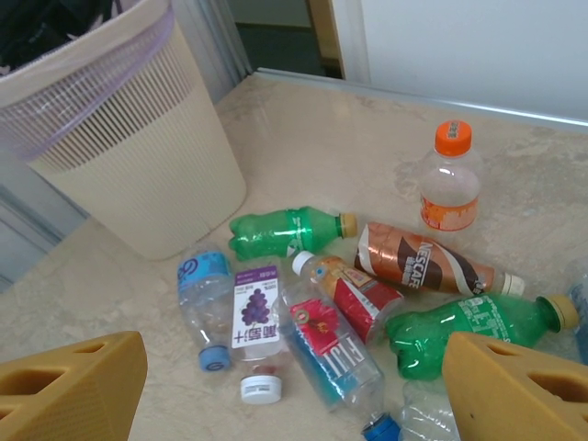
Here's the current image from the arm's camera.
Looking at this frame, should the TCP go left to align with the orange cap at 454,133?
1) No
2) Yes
1
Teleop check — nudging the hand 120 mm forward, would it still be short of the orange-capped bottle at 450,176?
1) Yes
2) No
1
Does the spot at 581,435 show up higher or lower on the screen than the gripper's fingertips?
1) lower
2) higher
1
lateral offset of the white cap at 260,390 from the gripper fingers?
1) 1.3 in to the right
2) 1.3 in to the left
2
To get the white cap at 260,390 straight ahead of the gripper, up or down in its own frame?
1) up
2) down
2
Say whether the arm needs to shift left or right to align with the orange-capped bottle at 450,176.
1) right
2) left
1
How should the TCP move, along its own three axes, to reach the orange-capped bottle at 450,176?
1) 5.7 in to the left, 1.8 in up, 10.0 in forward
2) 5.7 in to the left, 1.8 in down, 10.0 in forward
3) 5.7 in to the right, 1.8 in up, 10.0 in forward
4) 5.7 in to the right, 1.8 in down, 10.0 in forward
4
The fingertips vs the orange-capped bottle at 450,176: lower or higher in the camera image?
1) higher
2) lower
2
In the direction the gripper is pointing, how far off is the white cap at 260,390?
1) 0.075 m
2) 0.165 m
2
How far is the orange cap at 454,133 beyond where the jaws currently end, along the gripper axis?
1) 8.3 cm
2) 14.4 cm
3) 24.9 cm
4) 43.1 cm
3
